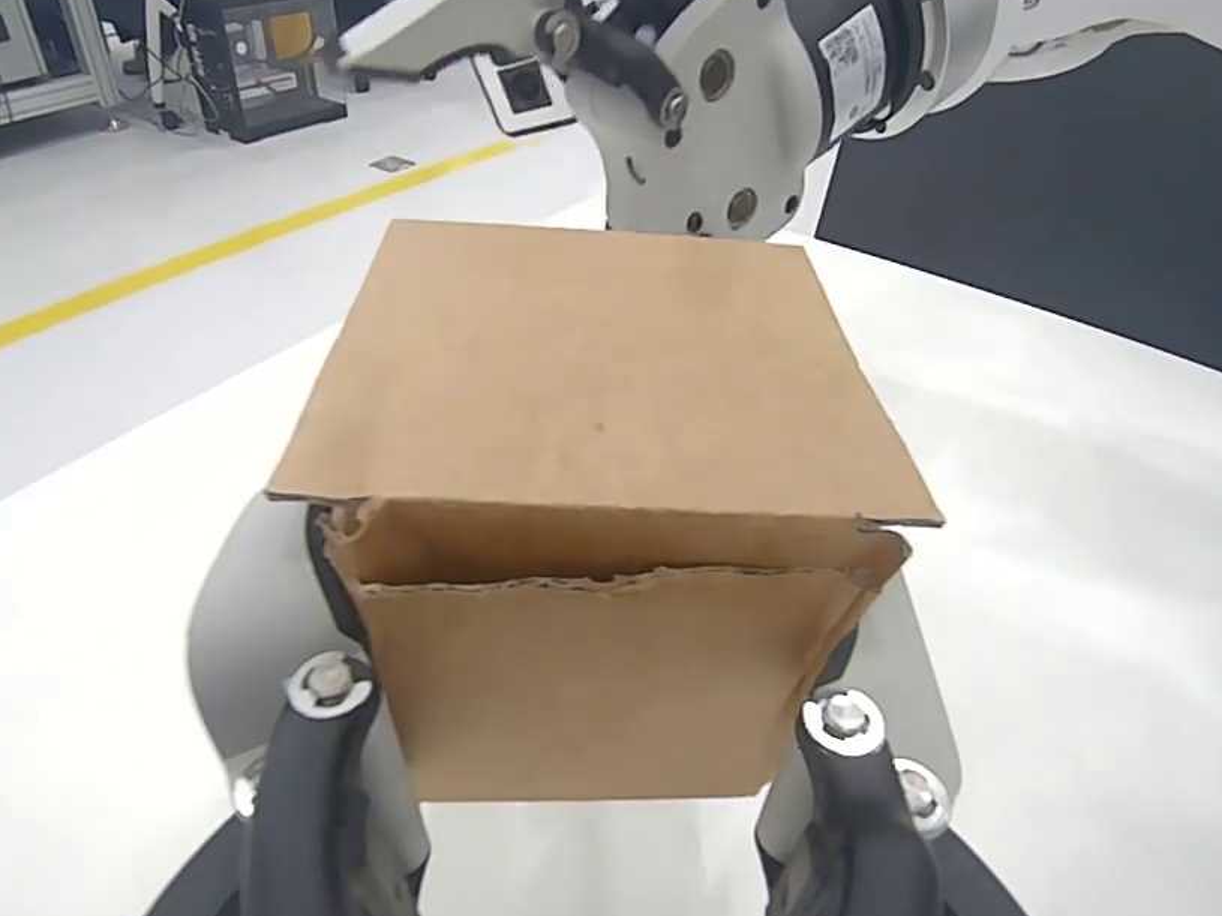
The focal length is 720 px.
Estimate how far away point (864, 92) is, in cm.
19.9
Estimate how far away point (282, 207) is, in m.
2.086
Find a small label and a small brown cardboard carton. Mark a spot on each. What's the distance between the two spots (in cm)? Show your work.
Small label: at (855, 50), depth ≈ 19.1 cm
Small brown cardboard carton: at (615, 478), depth ≈ 9.3 cm
Gap across the image ≈ 14.4 cm
Depth gap = 19.1 - 9.3 = 9.8 cm
Total distance = √(gap across the image² + depth gap²) = √(14.4² + 9.8²) = 17.4 cm
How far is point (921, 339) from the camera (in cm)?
43.9
